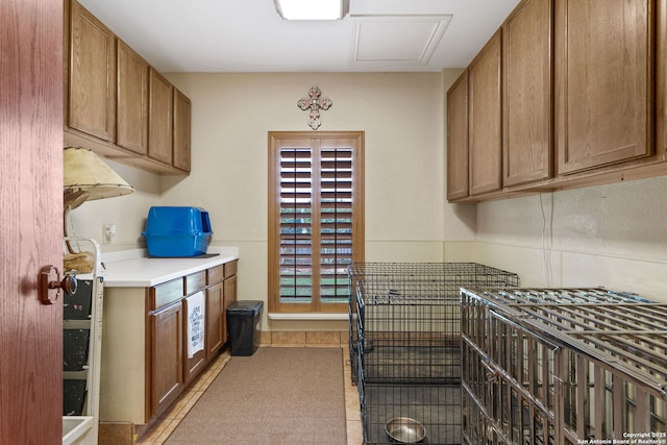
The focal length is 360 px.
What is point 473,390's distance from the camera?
1098 millimetres

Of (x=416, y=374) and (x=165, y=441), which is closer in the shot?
(x=165, y=441)

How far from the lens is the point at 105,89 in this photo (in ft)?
7.06

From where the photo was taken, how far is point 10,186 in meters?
0.78

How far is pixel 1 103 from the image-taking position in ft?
2.44

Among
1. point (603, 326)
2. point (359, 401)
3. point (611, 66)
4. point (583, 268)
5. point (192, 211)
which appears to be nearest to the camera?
point (603, 326)

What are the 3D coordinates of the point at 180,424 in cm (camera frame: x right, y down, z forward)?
(-88, 117, 207)

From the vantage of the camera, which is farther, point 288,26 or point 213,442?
point 288,26

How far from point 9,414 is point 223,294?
227 cm

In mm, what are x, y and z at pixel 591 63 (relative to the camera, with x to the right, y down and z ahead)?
(975, -603, 1354)

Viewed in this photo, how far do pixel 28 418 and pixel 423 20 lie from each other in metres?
2.84

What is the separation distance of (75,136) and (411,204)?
261 centimetres

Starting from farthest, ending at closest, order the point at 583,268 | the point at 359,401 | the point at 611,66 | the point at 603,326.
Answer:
the point at 359,401, the point at 583,268, the point at 611,66, the point at 603,326

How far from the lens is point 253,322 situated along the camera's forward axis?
10.2 feet

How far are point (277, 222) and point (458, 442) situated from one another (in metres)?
2.26

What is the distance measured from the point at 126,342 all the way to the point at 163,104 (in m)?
1.89

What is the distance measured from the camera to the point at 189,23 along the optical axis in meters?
2.53

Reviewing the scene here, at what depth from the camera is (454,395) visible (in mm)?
2408

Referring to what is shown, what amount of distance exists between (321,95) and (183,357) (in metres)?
2.49

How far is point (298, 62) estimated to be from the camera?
3.15m

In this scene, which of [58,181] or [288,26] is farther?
[288,26]

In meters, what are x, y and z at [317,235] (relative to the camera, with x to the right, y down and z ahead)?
(-0.15, 0.12, 3.39)

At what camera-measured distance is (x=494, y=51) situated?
221 centimetres
